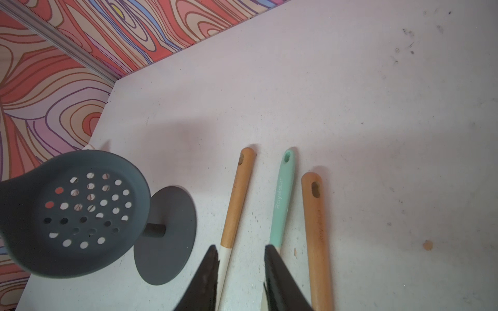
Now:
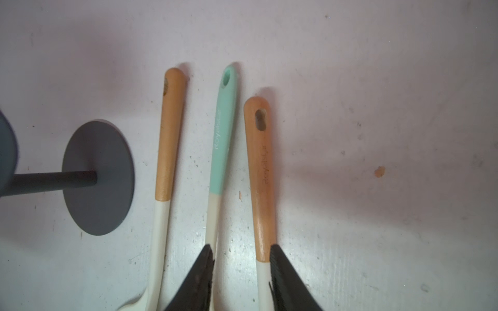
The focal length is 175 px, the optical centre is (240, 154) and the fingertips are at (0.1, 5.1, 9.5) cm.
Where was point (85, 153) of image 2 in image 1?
[160, 210]
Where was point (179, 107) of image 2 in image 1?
[248, 174]
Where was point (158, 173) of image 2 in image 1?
[227, 223]
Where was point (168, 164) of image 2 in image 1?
[235, 216]
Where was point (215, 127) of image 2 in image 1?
[276, 191]
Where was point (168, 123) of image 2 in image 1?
[240, 185]
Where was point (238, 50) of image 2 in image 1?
[295, 138]
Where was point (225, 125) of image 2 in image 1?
[286, 191]
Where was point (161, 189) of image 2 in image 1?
[227, 237]
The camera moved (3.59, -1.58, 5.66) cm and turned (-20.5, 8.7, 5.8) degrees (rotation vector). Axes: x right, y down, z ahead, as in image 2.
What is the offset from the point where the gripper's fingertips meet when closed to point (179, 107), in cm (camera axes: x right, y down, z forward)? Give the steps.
Same point in image 1: (248, 174)
Lens distortion: small
Without the rotation = (248, 174) rotated by (20.5, -8.7, -5.8) degrees = (220, 111)
Parallax in x = 220 - 179 = 41 px
Pixels from centre = 220 - 240 = -20 px
Depth = (focal length × move right - pixels from centre × move ahead) / parallax = (175 × 3.59 - (-20) × 5.66) / 41 = (628.25 - (-113.2)) / 41 = 741.45 / 41 = 18.1 cm
Right of the camera ≈ -6.3 cm
Down from the camera ≈ -4.5 cm
From the fingertips = (right, down, depth) - fingertips = (-6.3, -4.5, 18.1) - (0.1, 5.1, 9.5) = (-6.4, -9.6, 8.6) cm
Between the fingers? no
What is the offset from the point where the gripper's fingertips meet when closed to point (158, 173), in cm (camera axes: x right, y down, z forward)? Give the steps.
Same point in image 1: (227, 223)
Lens distortion: small
Without the rotation = (227, 223) rotated by (20.5, -8.7, -5.8) degrees = (205, 160)
Parallax in x = 205 - 158 = 47 px
Pixels from centre = 205 - 240 = -35 px
Depth = (focal length × move right - pixels from centre × move ahead) / parallax = (175 × 3.59 - (-35) × 5.66) / 47 = (628.25 - (-198.1)) / 47 = 826.35 / 47 = 17.6 cm
Right of the camera ≈ -8.2 cm
Down from the camera ≈ 1.7 cm
From the fingertips = (right, down, depth) - fingertips = (-8.2, 1.7, 17.6) - (0.1, 5.1, 9.5) = (-8.3, -3.4, 8.1) cm
Between the fingers? no
